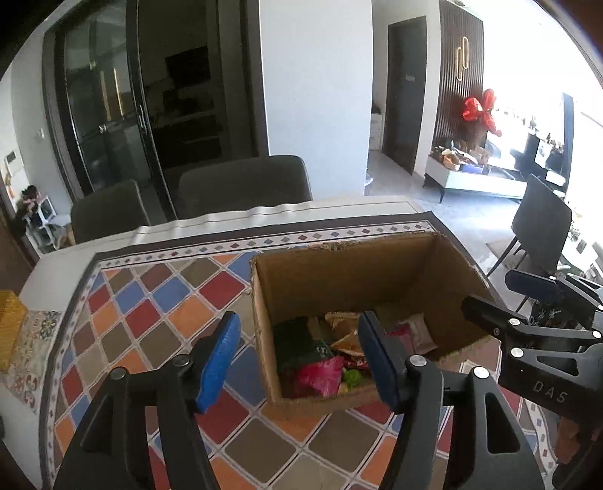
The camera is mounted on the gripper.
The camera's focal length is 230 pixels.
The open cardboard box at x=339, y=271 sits 263 mm from the camera.
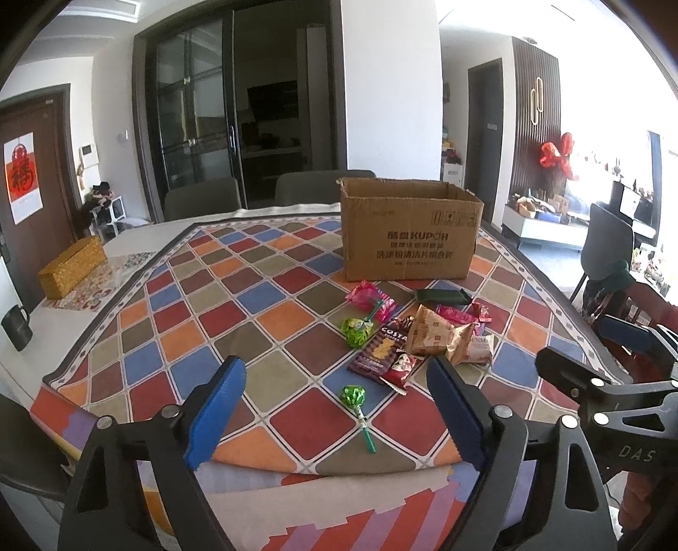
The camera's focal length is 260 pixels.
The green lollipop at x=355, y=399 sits 241 mm from the camera.
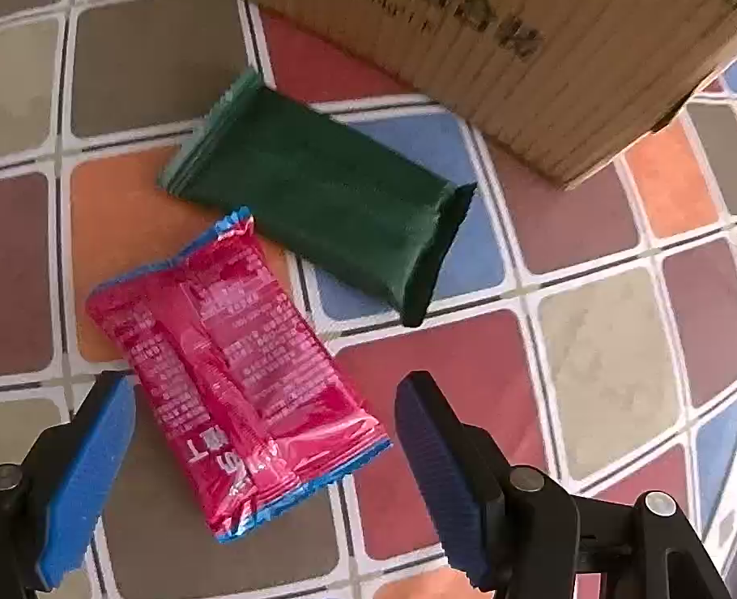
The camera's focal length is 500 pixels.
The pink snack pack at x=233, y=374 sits 125 mm from the camera.
